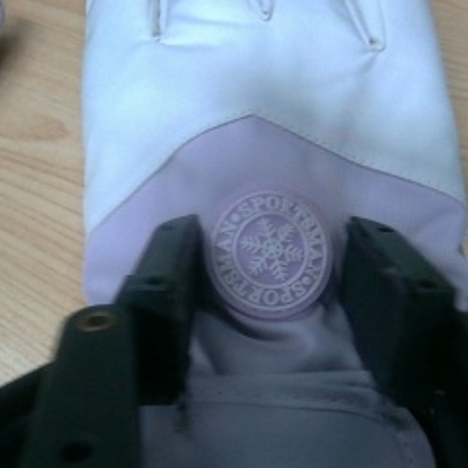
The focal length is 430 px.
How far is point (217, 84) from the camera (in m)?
0.111
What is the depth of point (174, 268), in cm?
7.6
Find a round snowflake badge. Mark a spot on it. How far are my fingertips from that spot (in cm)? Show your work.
Where the fingertips would meet: at (262, 258), depth ≈ 11.2 cm
Round snowflake badge: at (268, 250), depth ≈ 8.9 cm
Forward = object depth - fingertip depth = 8.9 - 11.2 = -2.3 cm
Right of the fingertips ≈ -0.1 cm
Down from the fingertips ≈ -0.3 cm
Straight-line distance = sqrt(forward^2 + right^2 + down^2) = sqrt((-2.3)^2 + (-0.1)^2 + (-0.3)^2) = 2.3 cm
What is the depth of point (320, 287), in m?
0.089
